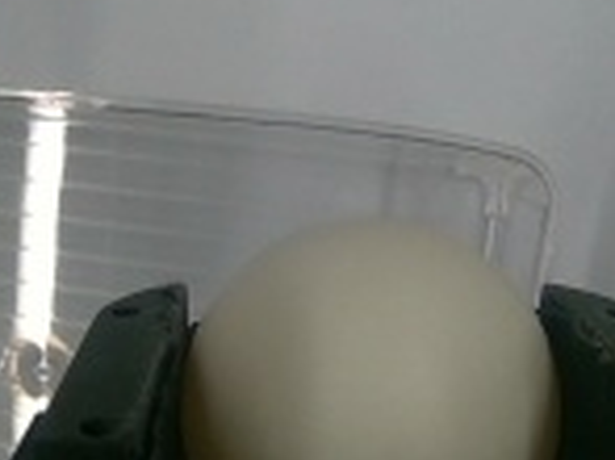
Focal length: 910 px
<question>Depth to the ball at [370, 407], please. A rough figure will do.</question>
<answer>7 centimeters</answer>
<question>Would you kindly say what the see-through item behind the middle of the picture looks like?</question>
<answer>a clear plastic container</answer>
<question>How much is the distance from the ball at [370, 407] to the surface at [537, 453]? A rough figure will do.</question>
<answer>2 centimeters</answer>
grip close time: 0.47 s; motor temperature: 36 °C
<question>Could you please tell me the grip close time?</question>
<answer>0.47 s</answer>
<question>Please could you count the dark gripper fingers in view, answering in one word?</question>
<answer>two</answer>
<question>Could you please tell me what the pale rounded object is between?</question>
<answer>two dark gripper fingers</answer>
